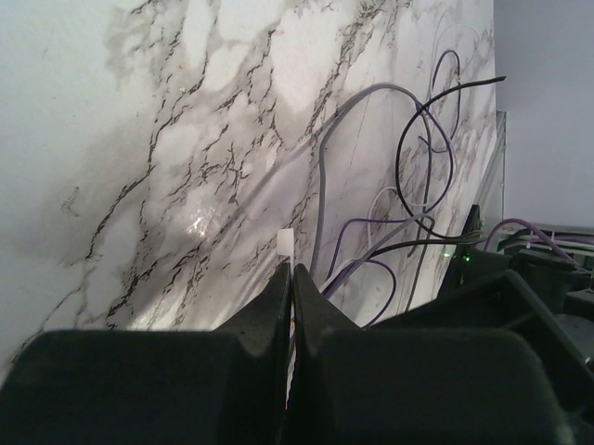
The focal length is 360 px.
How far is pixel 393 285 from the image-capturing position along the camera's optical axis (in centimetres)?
32.2

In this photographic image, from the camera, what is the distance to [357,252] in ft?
0.851

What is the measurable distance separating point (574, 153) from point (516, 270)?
341mm

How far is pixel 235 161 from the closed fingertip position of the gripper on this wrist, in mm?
50

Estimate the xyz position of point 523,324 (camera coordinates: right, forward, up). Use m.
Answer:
(0.105, 0.167, -0.047)

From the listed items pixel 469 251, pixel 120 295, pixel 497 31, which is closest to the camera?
pixel 120 295

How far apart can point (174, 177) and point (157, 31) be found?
4.9 cm

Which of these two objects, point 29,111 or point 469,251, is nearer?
point 29,111

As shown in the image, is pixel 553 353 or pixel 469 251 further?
pixel 469 251

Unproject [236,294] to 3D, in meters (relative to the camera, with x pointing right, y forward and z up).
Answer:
(-0.028, 0.170, -0.033)

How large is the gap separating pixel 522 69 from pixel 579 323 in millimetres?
459

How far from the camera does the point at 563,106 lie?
1.889 feet

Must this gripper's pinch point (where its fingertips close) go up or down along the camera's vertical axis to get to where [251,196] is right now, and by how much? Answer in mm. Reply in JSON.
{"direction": "up", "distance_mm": 31}

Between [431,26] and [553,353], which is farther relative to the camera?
[431,26]

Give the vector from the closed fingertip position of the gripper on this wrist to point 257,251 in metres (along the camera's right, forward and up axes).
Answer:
(-0.013, 0.027, 0.004)

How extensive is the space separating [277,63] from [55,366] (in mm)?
163

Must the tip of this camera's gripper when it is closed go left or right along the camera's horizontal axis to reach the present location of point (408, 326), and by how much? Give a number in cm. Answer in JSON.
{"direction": "right", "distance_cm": 5.6}

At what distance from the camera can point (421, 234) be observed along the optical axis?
362 millimetres

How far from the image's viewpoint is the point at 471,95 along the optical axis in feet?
1.406

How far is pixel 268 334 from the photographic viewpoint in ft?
0.253

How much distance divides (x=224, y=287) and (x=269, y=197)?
0.048m

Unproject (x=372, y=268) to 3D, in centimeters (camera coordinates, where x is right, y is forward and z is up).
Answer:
(5.9, 28.4, -3.5)

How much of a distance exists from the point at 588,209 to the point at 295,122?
0.743 m

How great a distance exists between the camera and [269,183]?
0.578 feet

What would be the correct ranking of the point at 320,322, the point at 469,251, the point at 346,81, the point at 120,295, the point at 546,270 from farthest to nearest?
1. the point at 469,251
2. the point at 546,270
3. the point at 346,81
4. the point at 120,295
5. the point at 320,322

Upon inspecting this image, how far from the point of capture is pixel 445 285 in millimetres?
471

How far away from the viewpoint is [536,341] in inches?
6.52
